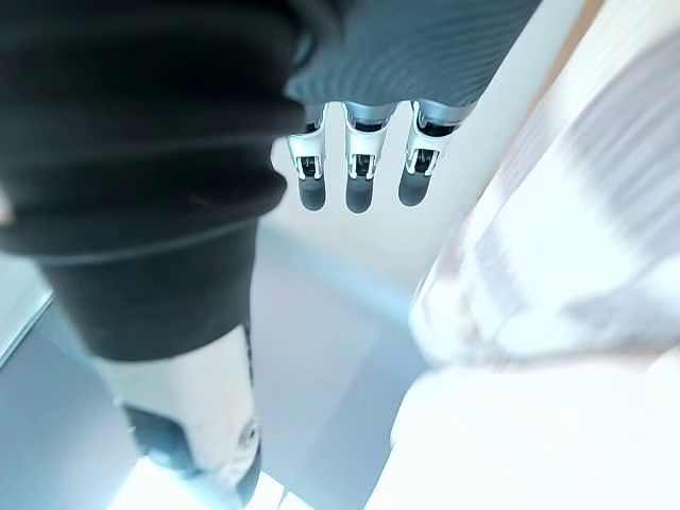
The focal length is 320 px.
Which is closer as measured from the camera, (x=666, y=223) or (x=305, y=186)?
(x=666, y=223)

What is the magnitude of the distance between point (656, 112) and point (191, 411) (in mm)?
158

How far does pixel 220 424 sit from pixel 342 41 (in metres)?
0.089

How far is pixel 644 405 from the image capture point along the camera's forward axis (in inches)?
4.86

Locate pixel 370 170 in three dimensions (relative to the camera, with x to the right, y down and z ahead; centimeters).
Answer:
(2.1, -5.3, 17.4)

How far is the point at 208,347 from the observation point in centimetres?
6.9

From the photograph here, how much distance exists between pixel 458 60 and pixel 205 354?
0.089 meters

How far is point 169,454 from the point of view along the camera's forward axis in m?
0.074

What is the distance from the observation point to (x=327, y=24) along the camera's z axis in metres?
0.062

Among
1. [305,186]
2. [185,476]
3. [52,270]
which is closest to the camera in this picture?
[52,270]

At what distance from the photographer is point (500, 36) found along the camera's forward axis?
7.1 centimetres

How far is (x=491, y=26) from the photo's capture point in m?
0.068

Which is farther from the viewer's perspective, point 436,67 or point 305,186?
point 305,186

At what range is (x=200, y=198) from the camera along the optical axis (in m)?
0.055

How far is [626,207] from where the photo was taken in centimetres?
10.8

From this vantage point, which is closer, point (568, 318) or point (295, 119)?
point (295, 119)

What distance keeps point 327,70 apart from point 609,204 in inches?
4.27

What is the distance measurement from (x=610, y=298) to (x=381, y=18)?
12.9cm

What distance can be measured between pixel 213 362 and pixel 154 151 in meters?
0.045

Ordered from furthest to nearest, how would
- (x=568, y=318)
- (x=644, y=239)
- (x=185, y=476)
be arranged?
(x=568, y=318) > (x=644, y=239) > (x=185, y=476)

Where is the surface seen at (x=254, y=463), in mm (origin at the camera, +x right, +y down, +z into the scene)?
(-21, 55, 90)

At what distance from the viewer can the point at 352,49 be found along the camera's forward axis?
69 mm

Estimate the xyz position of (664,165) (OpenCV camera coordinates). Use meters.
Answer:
(0.104, -0.032, 0.098)
